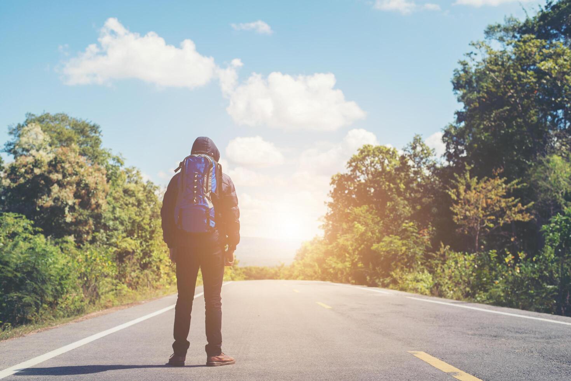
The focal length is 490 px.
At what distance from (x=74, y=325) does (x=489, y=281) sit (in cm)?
1070

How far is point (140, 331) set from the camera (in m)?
6.79

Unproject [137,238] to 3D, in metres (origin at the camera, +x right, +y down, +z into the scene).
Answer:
(-6.10, 1.96, 20.33)

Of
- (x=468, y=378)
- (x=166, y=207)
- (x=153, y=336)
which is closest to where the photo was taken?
(x=468, y=378)

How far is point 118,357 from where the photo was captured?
4.93 metres

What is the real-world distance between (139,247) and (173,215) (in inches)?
618

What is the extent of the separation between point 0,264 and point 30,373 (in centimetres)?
487

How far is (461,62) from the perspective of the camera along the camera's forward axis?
1237 inches

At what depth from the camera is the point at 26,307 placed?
798 centimetres

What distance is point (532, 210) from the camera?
73.0ft

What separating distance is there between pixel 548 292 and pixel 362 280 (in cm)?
1478

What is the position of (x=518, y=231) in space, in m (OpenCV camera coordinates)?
(12.23, 2.13, 25.92)

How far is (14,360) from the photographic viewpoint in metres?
4.72

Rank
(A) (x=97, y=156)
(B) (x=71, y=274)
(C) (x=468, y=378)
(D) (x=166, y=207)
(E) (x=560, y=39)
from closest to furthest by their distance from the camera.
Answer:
1. (C) (x=468, y=378)
2. (D) (x=166, y=207)
3. (B) (x=71, y=274)
4. (E) (x=560, y=39)
5. (A) (x=97, y=156)

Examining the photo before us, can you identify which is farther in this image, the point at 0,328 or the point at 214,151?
the point at 0,328

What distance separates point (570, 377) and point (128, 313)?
748cm

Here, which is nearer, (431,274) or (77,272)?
(77,272)

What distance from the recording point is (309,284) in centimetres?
2030

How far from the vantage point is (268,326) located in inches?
280

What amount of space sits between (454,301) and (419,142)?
3126cm

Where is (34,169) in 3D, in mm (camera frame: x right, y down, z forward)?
(-9056, -764, 17797)

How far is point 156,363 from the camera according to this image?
182 inches
